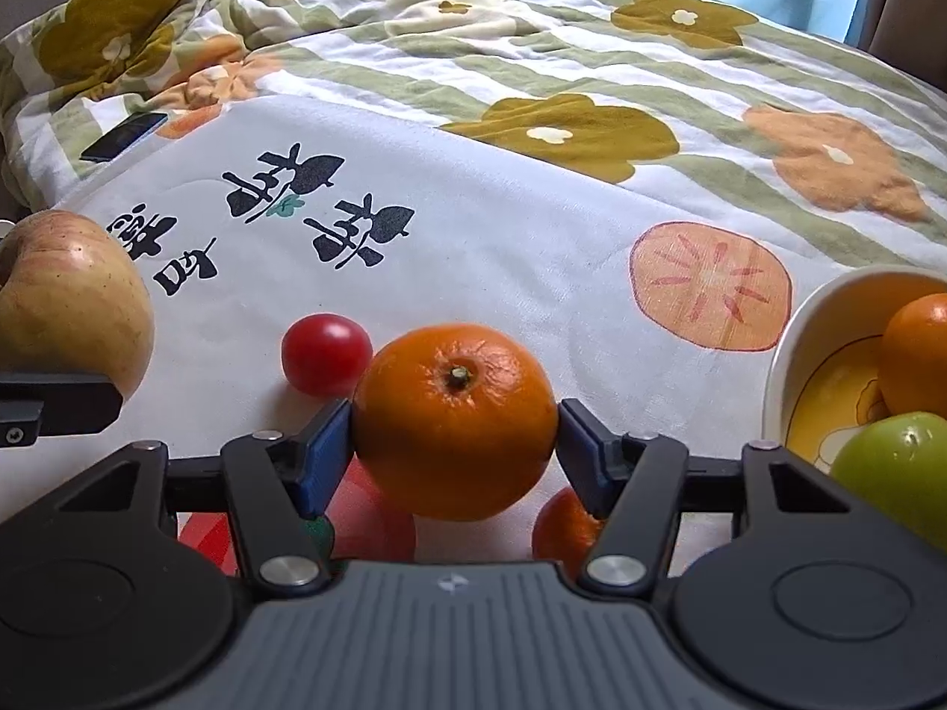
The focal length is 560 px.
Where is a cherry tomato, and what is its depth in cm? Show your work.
Position in the image: (326, 354)
Opposite edges: (302, 394), (344, 317)
Size in the image = √((344 − 302)² + (394 − 317)²) = 88 px
True size ≈ 3.3 cm
Distance = focal length × true size ÷ size in the image = 560 × 3.3 ÷ 88 = 21.0 cm
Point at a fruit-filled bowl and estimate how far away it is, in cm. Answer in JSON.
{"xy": [794, 334], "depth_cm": 17.0}
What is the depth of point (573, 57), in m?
0.838
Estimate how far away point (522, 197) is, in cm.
28.5
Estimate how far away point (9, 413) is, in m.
0.099
